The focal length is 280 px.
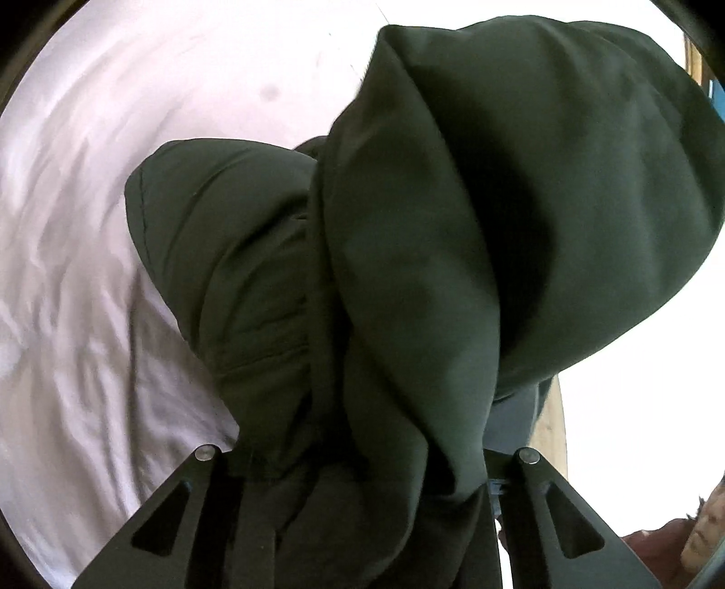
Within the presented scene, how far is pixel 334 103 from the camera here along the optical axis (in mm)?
482

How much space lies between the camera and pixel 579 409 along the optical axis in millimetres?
945

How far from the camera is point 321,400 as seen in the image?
69 millimetres

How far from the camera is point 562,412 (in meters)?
0.992

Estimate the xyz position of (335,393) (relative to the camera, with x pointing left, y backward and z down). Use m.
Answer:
(0.008, -0.069, 0.022)

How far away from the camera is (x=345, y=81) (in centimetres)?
58.6

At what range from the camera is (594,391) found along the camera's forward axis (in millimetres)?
921

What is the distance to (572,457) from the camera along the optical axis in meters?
0.876

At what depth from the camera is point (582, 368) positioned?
99.7 cm
